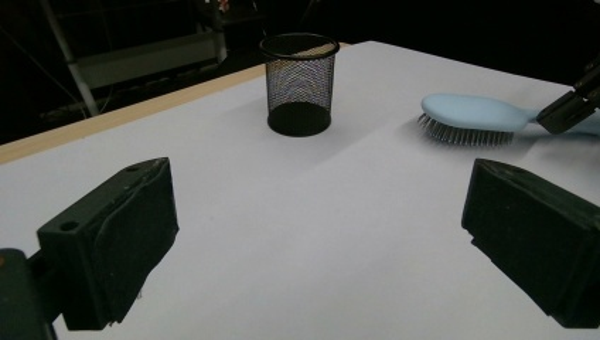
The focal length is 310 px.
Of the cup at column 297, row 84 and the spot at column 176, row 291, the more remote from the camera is the cup at column 297, row 84.
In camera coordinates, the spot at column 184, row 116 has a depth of 0.420 meters.
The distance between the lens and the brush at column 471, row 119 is 0.341 meters.
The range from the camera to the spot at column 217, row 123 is 0.404 meters.
